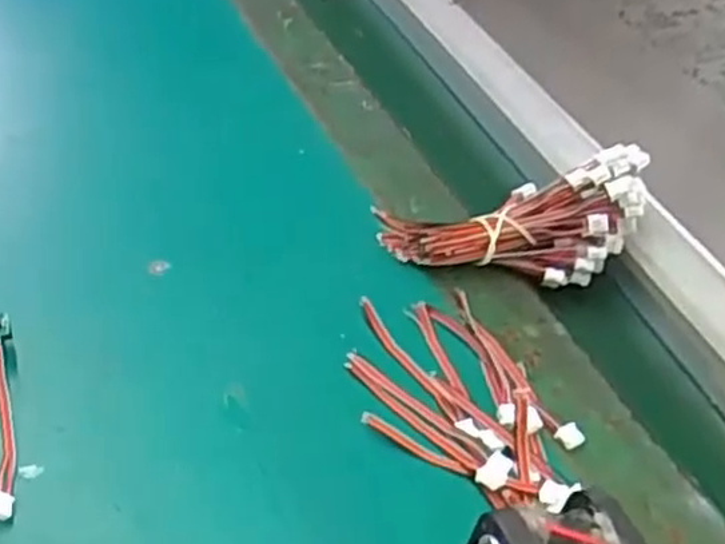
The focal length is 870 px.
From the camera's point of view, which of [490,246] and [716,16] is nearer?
[490,246]

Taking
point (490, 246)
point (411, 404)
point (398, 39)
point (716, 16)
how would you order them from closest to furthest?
point (411, 404) → point (490, 246) → point (398, 39) → point (716, 16)

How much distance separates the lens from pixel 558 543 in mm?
176

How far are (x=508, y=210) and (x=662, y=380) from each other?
9.8 centimetres

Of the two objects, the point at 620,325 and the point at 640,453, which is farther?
the point at 620,325

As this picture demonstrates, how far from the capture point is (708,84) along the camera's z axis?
0.571m

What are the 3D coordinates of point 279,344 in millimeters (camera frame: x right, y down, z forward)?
(-36, 31, 365)

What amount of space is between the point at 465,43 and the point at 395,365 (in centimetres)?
26.6

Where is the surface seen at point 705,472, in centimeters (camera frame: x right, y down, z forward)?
(13.5, 8.2, 38.5)

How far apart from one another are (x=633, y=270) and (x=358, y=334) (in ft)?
0.428

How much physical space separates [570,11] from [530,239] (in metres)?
0.315

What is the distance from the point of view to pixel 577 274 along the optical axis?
41.2 centimetres

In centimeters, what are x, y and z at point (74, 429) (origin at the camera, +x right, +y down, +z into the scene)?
(-11.6, 6.4, 33.2)

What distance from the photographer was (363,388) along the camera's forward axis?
1.151 ft

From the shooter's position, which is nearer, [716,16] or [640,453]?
[640,453]

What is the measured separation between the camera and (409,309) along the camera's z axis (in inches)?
15.27

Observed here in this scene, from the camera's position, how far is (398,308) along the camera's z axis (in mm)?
388

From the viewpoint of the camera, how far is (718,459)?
0.385 meters

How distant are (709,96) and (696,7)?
0.123 meters

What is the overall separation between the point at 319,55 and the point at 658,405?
279 mm

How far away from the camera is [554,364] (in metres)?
0.383

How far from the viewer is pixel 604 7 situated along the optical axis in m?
0.637

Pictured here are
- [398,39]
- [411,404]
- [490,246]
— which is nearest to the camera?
[411,404]
